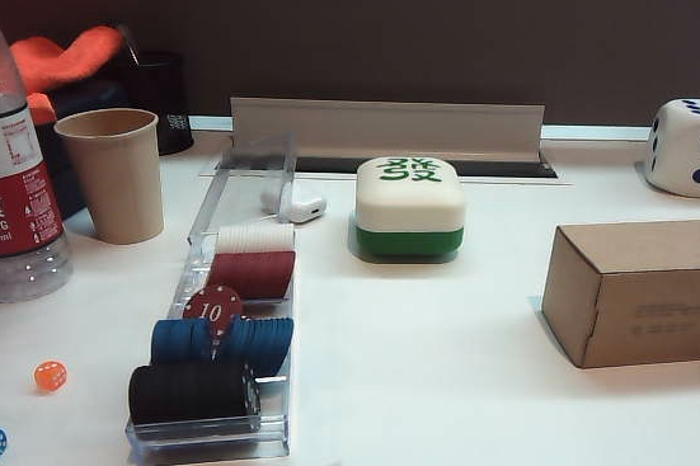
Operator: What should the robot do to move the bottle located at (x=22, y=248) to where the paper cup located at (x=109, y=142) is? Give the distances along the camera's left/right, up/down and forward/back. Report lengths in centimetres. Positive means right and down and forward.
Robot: +3.8, -8.0, +4.3
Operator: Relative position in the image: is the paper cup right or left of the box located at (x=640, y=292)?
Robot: left
